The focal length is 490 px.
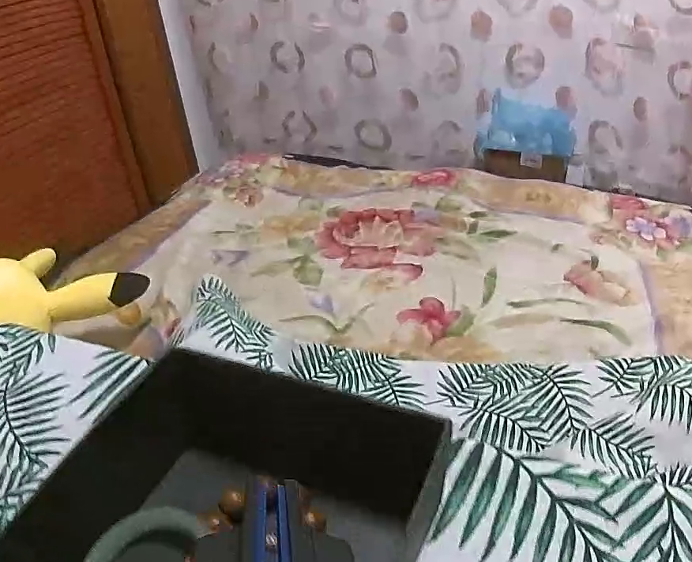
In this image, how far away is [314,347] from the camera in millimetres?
692

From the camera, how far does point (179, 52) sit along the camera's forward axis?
203.9 cm

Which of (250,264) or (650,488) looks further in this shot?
(250,264)

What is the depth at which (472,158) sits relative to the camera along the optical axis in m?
1.92

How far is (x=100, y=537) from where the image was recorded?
0.553 feet

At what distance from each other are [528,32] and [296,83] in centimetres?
98.4

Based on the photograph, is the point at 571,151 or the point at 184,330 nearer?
the point at 184,330

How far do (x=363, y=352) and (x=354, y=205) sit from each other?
58.9 cm

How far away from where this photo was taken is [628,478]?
7.37 inches

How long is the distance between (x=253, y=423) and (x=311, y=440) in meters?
0.03

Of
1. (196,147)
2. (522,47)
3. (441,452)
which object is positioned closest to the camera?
(441,452)

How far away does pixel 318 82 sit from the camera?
6.399 ft

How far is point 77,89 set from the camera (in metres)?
1.03

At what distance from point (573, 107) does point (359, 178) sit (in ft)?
3.26

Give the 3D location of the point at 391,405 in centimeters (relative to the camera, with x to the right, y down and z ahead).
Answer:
(1.6, 4.3, 16.6)

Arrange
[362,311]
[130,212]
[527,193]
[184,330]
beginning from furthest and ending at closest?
[130,212]
[527,193]
[362,311]
[184,330]

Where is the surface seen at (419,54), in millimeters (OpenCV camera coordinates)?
(310, -897, 1765)

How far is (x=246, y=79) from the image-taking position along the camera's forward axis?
6.710ft

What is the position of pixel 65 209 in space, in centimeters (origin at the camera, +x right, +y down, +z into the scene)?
(-67.2, -20.2, 104.7)

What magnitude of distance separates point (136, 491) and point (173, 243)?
889mm

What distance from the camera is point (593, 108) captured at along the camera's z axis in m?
1.62

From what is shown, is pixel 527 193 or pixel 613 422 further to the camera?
pixel 527 193

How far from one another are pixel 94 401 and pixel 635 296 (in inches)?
34.71
